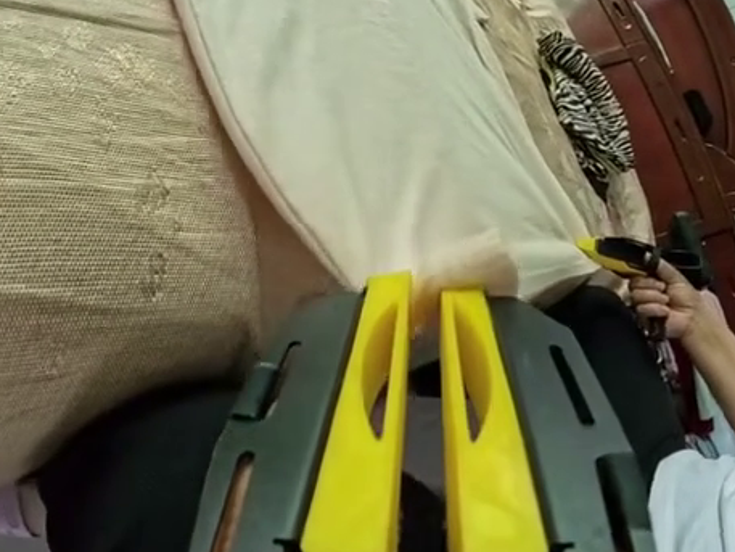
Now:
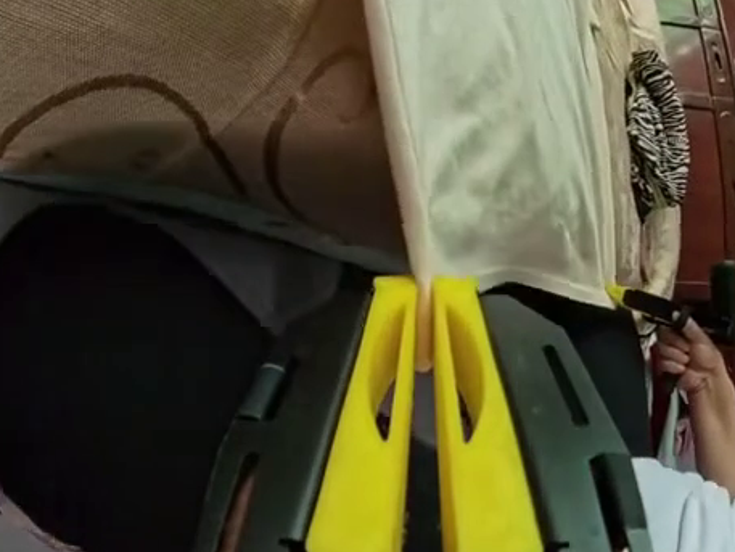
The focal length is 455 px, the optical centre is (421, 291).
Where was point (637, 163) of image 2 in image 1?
[580, 148]
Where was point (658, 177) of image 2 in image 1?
[604, 151]
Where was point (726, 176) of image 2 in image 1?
[665, 118]
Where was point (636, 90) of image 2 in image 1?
[553, 77]
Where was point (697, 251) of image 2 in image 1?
[664, 201]
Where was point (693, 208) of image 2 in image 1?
[646, 163]
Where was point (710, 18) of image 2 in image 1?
out of view
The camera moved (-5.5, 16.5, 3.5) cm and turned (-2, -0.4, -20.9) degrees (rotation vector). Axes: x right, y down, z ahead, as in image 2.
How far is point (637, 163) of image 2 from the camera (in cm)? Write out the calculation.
In image 1: (580, 148)
Lens distortion: too large to triangulate
Estimated depth ~ 195.7 cm
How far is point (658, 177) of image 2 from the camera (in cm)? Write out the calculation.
In image 1: (604, 151)
Lens distortion: too large to triangulate
Estimated depth ~ 198.7 cm
